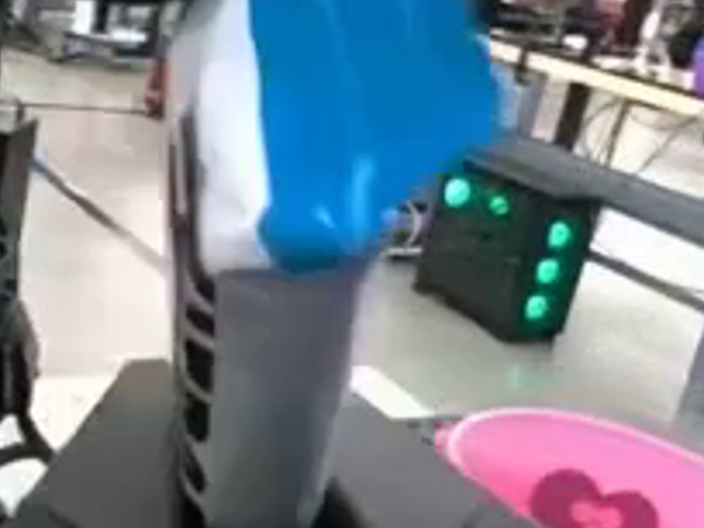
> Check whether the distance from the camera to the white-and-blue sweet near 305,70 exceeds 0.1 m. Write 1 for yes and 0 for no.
0
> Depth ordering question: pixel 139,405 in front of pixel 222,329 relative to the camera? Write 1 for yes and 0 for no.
0
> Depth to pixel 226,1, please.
approx. 0.069 m
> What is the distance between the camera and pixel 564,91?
approx. 3.887 m
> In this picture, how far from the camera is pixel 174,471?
approx. 0.080 m
